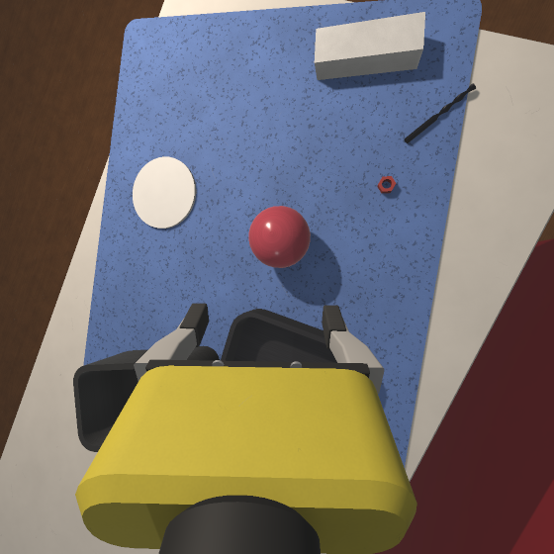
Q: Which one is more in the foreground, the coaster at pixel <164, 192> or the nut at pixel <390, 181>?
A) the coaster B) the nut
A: B
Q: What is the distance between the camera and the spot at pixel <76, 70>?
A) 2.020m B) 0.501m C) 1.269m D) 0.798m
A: C
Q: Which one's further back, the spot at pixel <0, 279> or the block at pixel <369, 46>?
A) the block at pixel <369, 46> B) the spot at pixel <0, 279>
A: B
